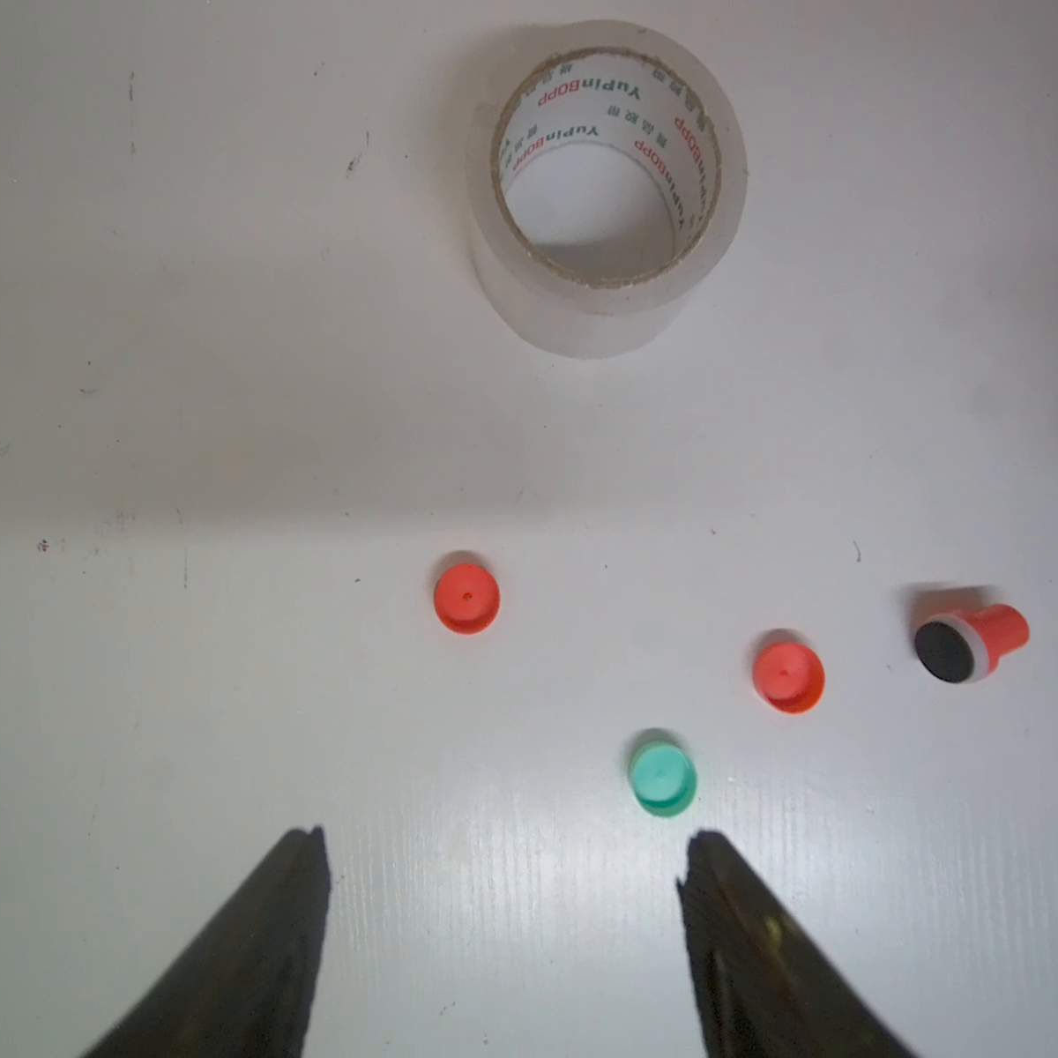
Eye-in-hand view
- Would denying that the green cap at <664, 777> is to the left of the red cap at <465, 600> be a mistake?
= no
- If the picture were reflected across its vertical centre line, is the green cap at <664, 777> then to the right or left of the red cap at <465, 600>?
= left
